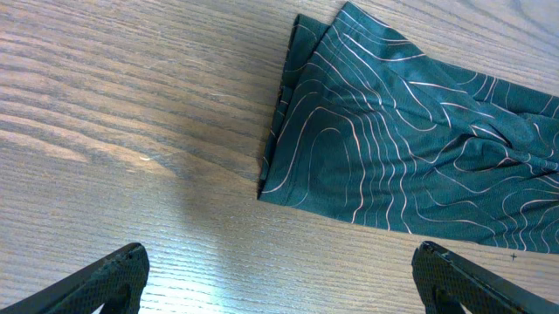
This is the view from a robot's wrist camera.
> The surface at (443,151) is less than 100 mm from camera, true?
no
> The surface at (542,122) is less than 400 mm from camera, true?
yes
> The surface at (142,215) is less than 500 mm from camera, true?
yes
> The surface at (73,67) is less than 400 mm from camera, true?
yes
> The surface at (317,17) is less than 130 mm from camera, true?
no
